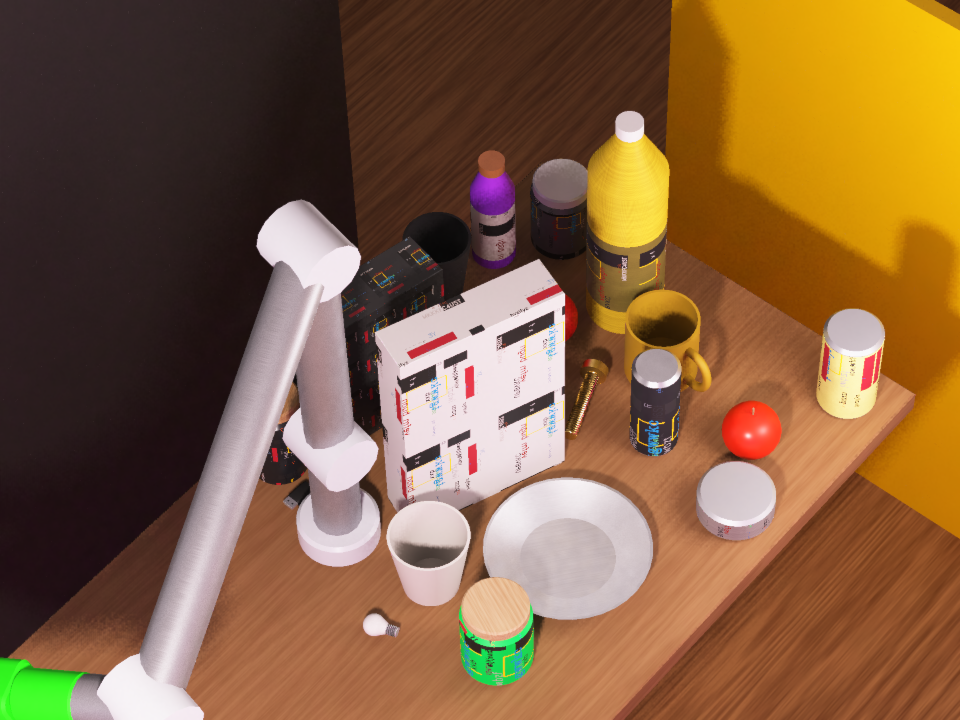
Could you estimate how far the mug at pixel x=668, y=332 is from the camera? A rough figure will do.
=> approximately 3.4 m
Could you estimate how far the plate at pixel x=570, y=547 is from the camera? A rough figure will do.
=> approximately 3.3 m
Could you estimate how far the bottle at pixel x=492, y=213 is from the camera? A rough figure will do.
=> approximately 3.4 m
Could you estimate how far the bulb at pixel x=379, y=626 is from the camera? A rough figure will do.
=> approximately 3.2 m
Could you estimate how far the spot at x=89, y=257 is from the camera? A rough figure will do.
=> approximately 3.6 m
